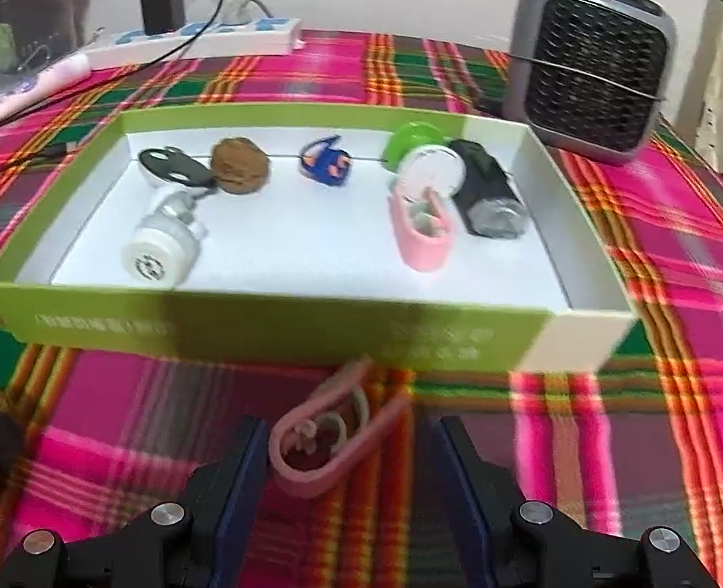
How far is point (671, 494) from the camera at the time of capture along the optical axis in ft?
0.413

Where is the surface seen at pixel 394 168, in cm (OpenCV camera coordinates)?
(1.9, -6.9, 24.0)

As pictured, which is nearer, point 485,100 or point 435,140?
point 435,140

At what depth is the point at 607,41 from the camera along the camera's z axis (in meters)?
0.226

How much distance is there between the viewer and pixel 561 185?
195 mm

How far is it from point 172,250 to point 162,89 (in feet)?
0.847

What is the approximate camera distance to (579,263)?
17.7 centimetres

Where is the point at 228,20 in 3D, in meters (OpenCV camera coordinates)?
(-0.139, -0.298, 0.404)

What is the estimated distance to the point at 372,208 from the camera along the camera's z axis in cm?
22.1

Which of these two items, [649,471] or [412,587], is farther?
[649,471]

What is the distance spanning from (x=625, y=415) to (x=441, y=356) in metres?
0.081

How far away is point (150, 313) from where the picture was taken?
0.434ft

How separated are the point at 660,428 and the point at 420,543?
0.110 metres

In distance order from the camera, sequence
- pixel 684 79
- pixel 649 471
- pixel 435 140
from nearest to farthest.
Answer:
pixel 649 471 → pixel 435 140 → pixel 684 79

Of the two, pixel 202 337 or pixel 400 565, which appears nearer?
pixel 400 565

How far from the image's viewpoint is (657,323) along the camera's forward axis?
184mm

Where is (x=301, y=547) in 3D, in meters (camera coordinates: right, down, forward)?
(-0.017, 0.072, 0.113)

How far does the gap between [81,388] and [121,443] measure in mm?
30

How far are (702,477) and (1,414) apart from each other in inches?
10.10

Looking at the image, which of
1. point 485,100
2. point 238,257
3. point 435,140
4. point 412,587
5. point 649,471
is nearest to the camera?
point 412,587

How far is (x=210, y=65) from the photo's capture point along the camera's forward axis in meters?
0.379

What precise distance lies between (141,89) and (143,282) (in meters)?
0.267

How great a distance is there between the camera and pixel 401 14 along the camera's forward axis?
0.506m
